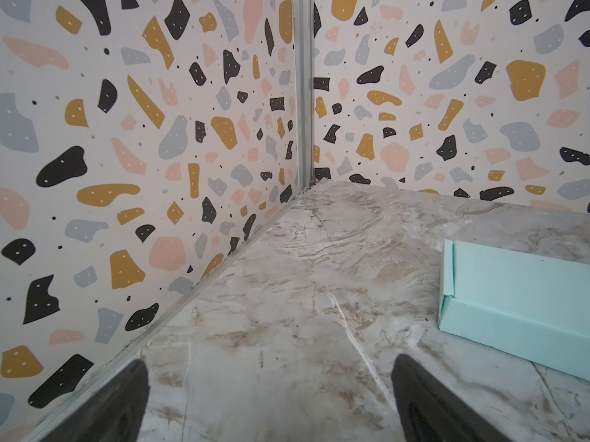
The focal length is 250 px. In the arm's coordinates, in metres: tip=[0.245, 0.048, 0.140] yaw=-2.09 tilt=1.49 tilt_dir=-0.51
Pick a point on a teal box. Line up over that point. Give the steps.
Teal box: pixel (545, 309)
Spot straight below the gripper: below the image
Offset right in the image ≈ 0.237 m
Offset up in the image ≈ 0.095 m
Image right, in the arm's axes = (cos(yaw), sin(yaw)) = (cos(-2.09), sin(-2.09)) = (-0.496, -0.868)
Image up, in the arm's axes = (-sin(yaw), cos(yaw)) = (0.868, -0.496)
Move = offset right × image right + offset up × image up = 0.237 × (-0.496, -0.868) + 0.095 × (0.868, -0.496) = (-0.035, -0.253) m
Target = tip + move = (0.245, 0.048) + (-0.035, -0.253) = (0.210, -0.205) m
Length of the move = √((-0.035)² + (-0.253)²) = 0.255 m
Lined up before the move (within 0.02 m)? 0.255 ≥ 0.02, so no
